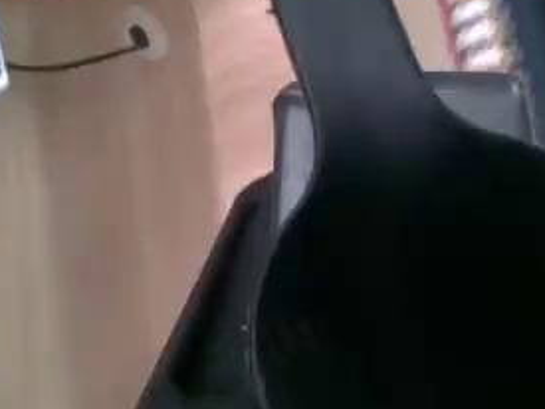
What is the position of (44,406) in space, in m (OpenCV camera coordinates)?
(-0.157, 0.140, 0.455)

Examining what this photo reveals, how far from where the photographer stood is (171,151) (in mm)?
628

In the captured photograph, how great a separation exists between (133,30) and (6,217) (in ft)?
0.80

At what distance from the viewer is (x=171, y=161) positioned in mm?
623

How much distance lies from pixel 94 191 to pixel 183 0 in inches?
10.75

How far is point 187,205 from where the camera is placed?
62.2 cm

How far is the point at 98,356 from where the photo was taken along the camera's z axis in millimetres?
500

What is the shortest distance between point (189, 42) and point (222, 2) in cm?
5.6

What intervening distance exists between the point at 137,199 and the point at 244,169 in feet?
0.39

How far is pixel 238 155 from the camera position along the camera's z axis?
662 mm

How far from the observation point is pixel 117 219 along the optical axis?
21.82 inches

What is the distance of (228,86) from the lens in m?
0.68

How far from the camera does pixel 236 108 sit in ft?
2.21

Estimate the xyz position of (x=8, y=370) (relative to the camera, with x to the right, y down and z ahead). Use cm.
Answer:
(-17.6, 11.2, 44.3)

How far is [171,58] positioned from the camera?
2.195 ft

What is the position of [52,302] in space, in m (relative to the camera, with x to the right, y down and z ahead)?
(-0.160, 0.072, 0.484)
